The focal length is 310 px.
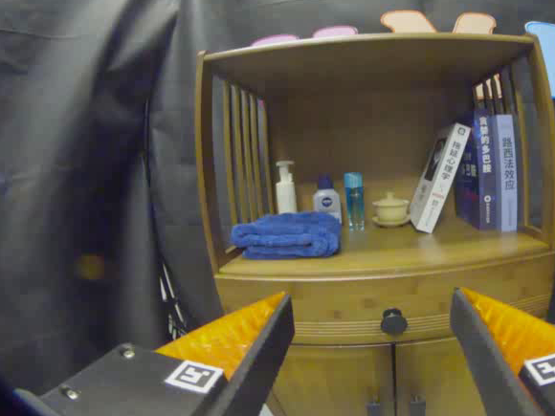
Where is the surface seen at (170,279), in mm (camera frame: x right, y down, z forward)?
(-349, 258, 932)

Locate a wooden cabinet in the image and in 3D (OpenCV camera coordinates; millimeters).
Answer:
(379, 242), at (185, 76, 557)

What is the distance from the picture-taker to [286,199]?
74.0cm

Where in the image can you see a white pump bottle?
(285, 187)

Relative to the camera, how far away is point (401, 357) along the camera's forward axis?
434mm

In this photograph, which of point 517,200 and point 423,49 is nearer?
point 423,49

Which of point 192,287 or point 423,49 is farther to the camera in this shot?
point 192,287

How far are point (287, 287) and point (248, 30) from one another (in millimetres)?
807

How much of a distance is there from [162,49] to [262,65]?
544 millimetres

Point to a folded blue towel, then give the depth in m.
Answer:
[286,235], 0.513 m

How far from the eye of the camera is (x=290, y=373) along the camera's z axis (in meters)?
0.498

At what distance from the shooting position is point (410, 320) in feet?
1.371

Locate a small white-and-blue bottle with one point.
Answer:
[326, 196]

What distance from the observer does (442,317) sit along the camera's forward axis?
0.404 metres

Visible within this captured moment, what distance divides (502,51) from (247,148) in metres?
0.544

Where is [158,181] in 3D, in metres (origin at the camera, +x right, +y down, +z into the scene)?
(-0.350, -0.077, 0.861)

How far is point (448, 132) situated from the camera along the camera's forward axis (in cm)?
55.4

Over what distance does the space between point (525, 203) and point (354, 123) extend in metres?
0.460

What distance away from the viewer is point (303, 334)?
0.469m

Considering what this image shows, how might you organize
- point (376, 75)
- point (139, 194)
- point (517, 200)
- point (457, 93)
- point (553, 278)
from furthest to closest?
point (139, 194) > point (457, 93) > point (376, 75) > point (517, 200) > point (553, 278)

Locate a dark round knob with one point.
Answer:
(394, 321)

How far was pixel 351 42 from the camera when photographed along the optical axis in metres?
0.386
